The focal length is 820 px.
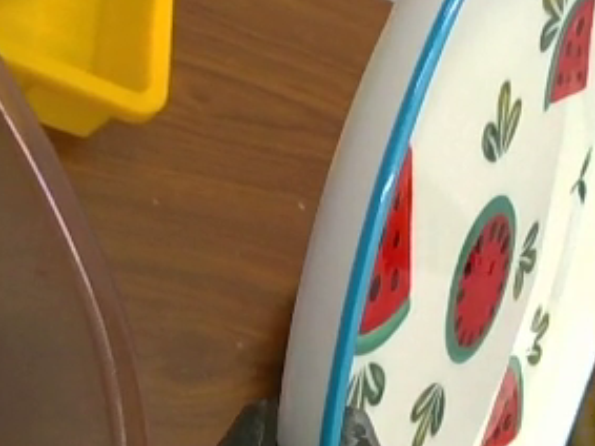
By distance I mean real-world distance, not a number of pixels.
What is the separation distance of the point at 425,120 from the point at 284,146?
15.89 inches

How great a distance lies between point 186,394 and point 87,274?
20.8 centimetres

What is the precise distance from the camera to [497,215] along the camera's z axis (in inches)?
8.00

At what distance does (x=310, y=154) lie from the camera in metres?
0.573

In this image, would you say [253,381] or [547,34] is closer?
[547,34]

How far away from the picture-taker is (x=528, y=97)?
20.2cm

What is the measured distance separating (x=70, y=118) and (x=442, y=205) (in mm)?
302

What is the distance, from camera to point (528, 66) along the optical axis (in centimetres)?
19.6

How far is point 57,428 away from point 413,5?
20.0 centimetres

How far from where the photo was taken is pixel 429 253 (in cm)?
17.1

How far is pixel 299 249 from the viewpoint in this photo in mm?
534

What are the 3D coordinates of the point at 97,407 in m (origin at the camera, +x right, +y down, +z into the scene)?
(-0.059, 0.054, 0.243)

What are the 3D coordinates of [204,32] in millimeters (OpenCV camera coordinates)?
(-59, -123, 550)

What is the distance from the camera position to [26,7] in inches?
18.46

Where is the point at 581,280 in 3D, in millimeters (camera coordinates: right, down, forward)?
(95, 19, 268)

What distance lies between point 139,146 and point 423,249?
0.339 metres

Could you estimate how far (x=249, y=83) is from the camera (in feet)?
1.836

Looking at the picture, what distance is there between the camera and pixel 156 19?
0.443m

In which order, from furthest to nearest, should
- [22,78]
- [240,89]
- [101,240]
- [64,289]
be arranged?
[240,89] → [101,240] → [22,78] → [64,289]

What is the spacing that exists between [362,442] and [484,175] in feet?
0.298

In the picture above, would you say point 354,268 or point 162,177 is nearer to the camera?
point 354,268

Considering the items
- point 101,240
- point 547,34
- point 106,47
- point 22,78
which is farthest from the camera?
point 106,47

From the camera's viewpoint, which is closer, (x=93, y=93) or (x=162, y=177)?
(x=93, y=93)
